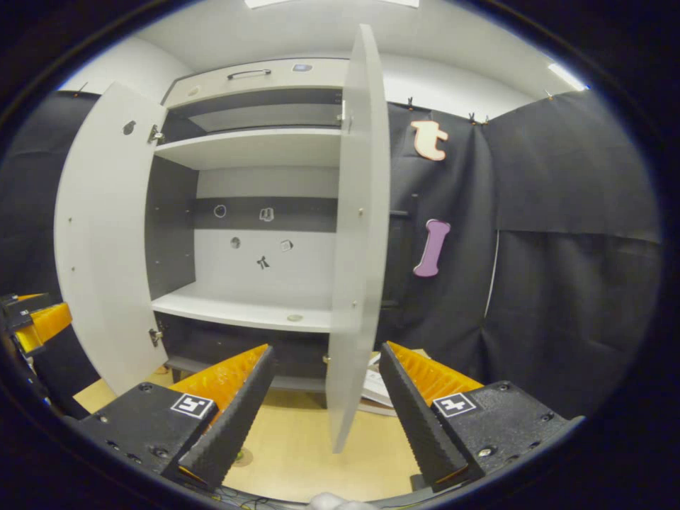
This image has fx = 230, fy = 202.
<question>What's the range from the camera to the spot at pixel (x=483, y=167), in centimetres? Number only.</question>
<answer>92.4</answer>
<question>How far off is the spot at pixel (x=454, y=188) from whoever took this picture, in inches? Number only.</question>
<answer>37.5</answer>
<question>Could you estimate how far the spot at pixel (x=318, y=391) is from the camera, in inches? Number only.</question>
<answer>20.8</answer>
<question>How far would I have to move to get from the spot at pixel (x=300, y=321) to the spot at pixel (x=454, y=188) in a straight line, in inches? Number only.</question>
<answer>37.7</answer>
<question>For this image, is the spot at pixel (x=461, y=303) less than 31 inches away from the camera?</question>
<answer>Nope.</answer>
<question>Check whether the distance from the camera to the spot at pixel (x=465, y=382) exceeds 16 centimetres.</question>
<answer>Nope.</answer>
